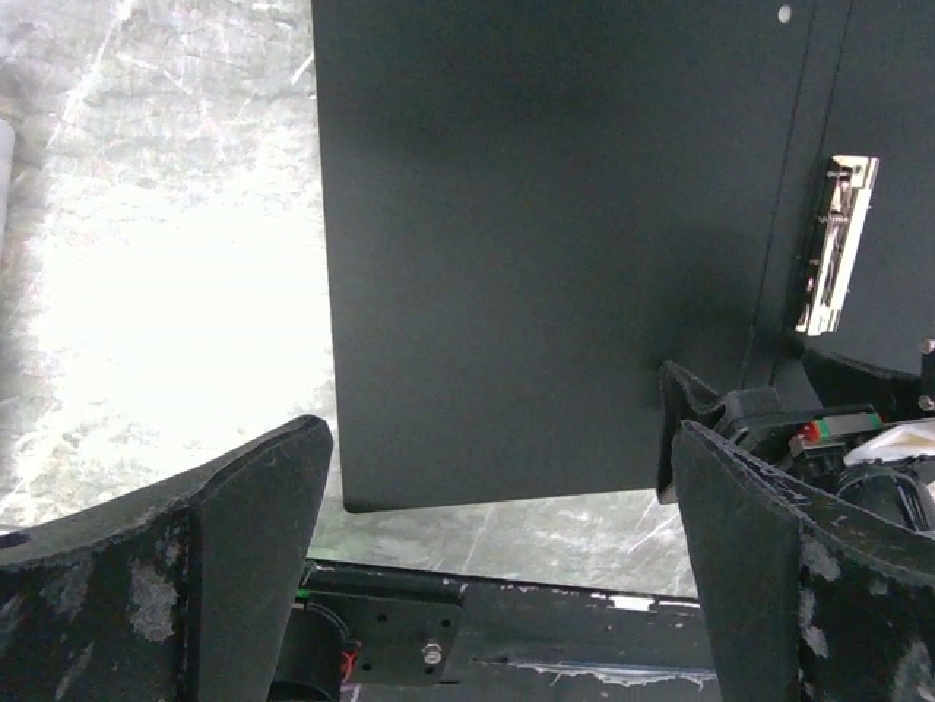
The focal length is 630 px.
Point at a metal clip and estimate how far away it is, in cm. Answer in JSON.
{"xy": [853, 168], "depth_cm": 33.7}
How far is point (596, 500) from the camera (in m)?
0.393
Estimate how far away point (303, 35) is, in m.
0.266
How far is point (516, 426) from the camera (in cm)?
36.1
